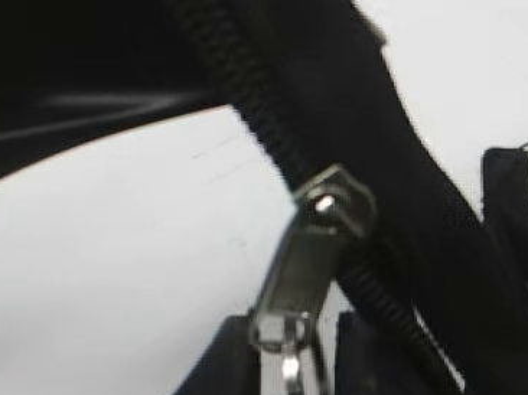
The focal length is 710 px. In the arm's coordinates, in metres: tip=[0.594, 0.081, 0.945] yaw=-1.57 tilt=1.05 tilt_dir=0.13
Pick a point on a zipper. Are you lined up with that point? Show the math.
Zipper: at (312, 260)
Spot straight below the gripper: (300, 374)
Offset right in the picture: about 0.007 m
Offset up in the picture: about 0.007 m
Picture right, in the arm's axes = (cos(yaw), sin(yaw)) = (cos(-1.57), sin(-1.57)) = (0.001, -1.000)
Picture up, in the arm's axes = (-sin(yaw), cos(yaw)) = (1.000, 0.001)
Move = offset right * picture right + offset up * picture up = 0.007 * (0.001, -1.000) + 0.007 * (1.000, 0.001) = (0.007, -0.007) m
New position = tip + move = (0.594, 0.081) + (0.007, -0.007) = (0.601, 0.074) m
Distance to move = sqrt(0.007^2 + (-0.007)^2) = 0.010 m
Lined up (within 0.02 m)? 0.010 < 0.02, so yes
